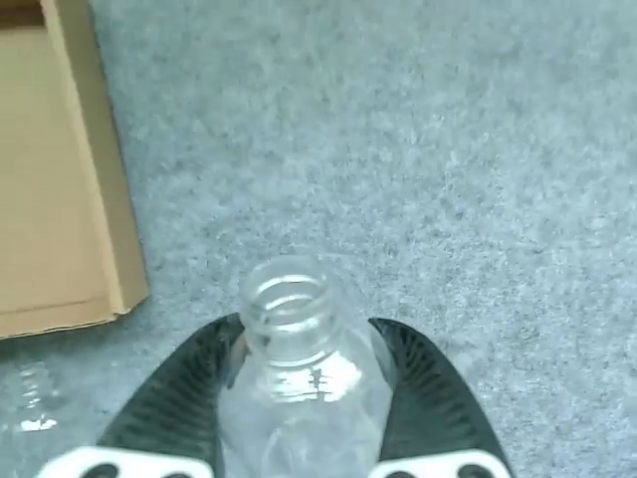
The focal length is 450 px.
The surface at (201,242) is how far from the camera? Answer in mm. Answer in JSON. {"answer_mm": 239}
Report the depth value at the surface at (206,410). Answer in mm. Answer in JSON. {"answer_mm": 89}
Estimate the real-world distance between the surface at (45,193) and the surface at (143,355). Answer in mm. Answer in JSON. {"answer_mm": 98}
Is the surface at (351,396) or is the surface at (143,355) the farther one from the camera? Answer in JSON. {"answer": "surface at (143,355)"}
Which one is more distant from the lens: the surface at (45,193) or the surface at (583,433)? Answer in JSON. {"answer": "surface at (583,433)"}
Tell me how far into the scene the surface at (174,149) sits, measured from the camera. Answer in mm. Answer in JSON. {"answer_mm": 233}
